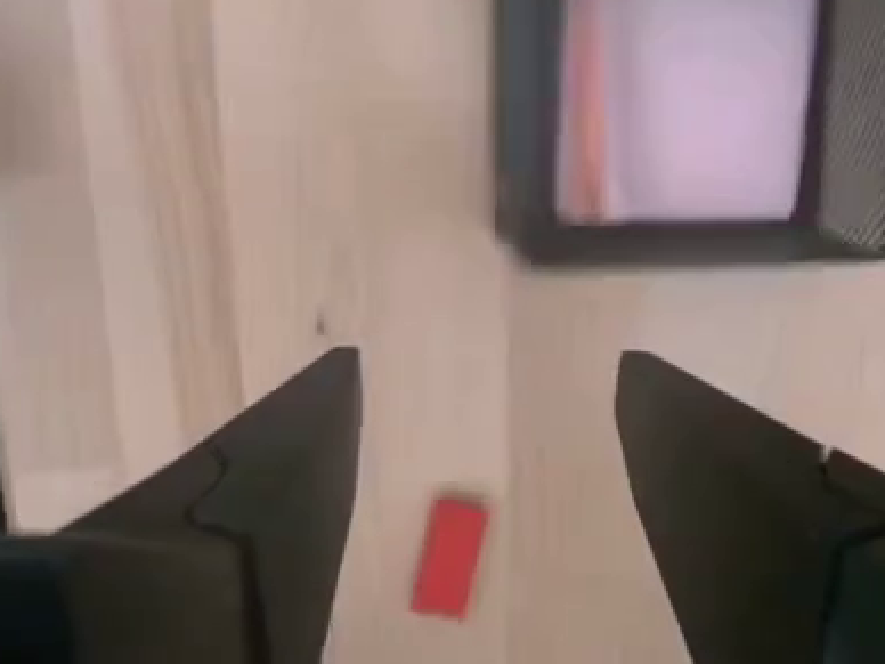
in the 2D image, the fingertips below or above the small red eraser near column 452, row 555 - above
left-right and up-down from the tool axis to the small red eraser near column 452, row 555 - right by 0.1 cm / down by 15.0 cm
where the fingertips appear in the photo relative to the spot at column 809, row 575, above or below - above
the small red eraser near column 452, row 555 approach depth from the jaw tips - 12.5 cm
